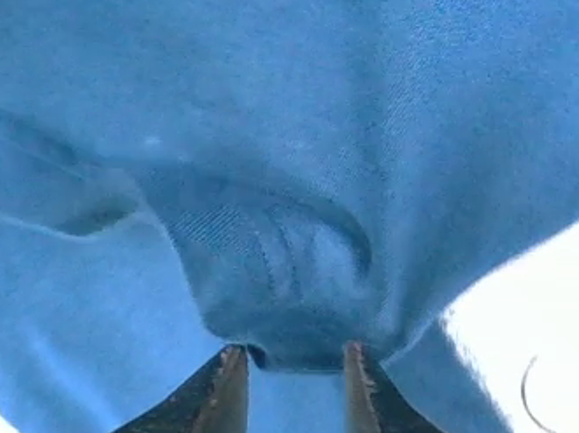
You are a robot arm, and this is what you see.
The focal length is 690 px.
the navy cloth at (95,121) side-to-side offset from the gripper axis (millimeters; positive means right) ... -47
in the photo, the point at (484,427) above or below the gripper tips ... below
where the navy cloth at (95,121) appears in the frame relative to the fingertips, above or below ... above
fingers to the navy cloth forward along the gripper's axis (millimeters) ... 49
